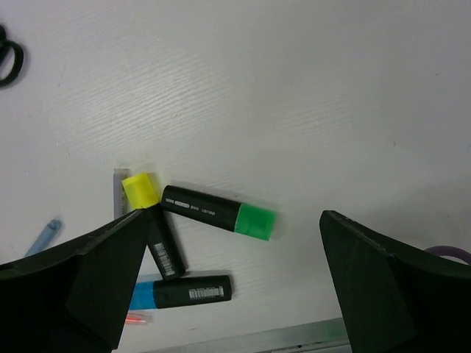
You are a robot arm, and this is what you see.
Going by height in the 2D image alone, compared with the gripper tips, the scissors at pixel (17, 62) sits higher.
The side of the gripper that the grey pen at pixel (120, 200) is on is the left.
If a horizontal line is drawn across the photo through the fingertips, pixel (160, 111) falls above it.
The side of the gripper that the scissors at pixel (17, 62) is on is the left.
